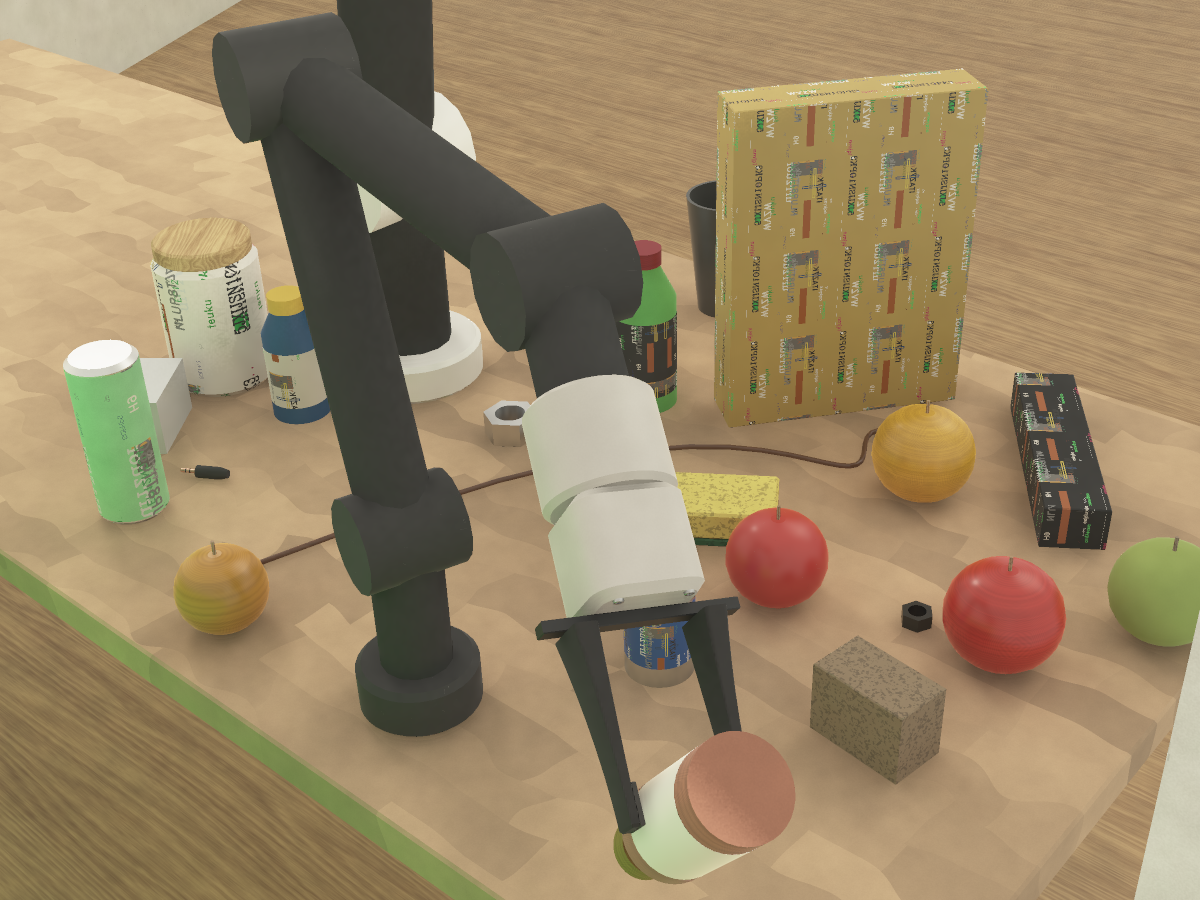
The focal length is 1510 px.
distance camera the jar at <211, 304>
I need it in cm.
125.3 cm
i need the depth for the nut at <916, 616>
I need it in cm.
100.3 cm
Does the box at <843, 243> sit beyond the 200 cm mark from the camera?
no
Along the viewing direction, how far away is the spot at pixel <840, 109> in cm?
110.8 cm
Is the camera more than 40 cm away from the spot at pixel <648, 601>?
yes
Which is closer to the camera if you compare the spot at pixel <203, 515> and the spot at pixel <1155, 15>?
the spot at pixel <203, 515>
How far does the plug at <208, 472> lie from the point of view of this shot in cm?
118.6 cm
